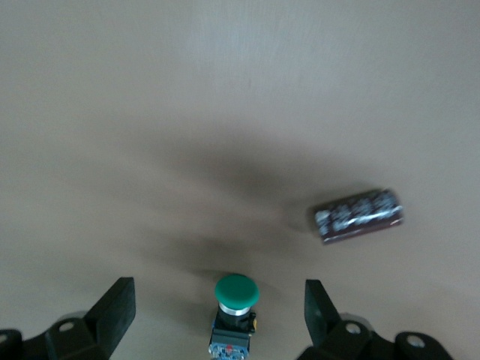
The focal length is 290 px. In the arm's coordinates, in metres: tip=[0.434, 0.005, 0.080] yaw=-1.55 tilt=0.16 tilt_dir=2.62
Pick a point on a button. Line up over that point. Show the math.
Button: at (235, 296)
Going straight down, the gripper lands at: (236, 224)
Offset right in the image ≈ 0.001 m
Offset up in the image ≈ -0.054 m
Image right, in the arm's axes = (cos(yaw), sin(yaw)) = (cos(-1.55), sin(-1.55)) = (0.021, -1.000)
Image up, in the arm's axes = (-sin(yaw), cos(yaw)) = (1.000, 0.021)
Move = offset right · image right + offset up · image up = 0.001 · (0.021, -1.000) + (-0.054) · (1.000, 0.021) = (-0.054, -0.002) m
Target = tip + move = (0.434, 0.005) + (-0.054, -0.002) = (0.380, 0.003) m
Distance to move = √((-0.054)² + (-0.002)²) = 0.054 m
Lined up before the move (within 0.02 m)? 0.054 ≥ 0.02, so no
